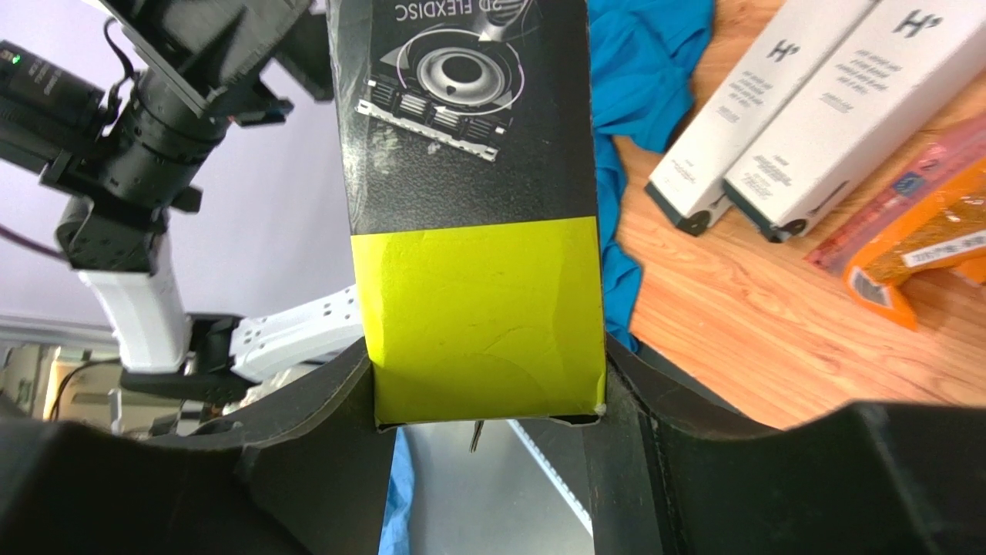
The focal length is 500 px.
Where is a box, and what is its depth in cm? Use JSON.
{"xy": [909, 58], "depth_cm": 26.2}
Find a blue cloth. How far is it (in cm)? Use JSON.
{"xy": [648, 33], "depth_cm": 45.9}
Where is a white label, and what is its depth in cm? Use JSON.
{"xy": [970, 241], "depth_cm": 23.1}
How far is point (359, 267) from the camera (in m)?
0.106
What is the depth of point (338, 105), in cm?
10.3
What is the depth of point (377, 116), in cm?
10.1
